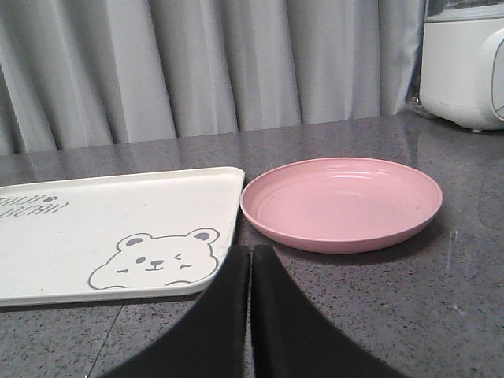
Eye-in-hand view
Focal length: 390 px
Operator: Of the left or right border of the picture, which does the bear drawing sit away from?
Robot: right
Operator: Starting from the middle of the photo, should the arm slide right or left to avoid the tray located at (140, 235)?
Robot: right
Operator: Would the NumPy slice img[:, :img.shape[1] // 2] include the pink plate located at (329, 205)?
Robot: no
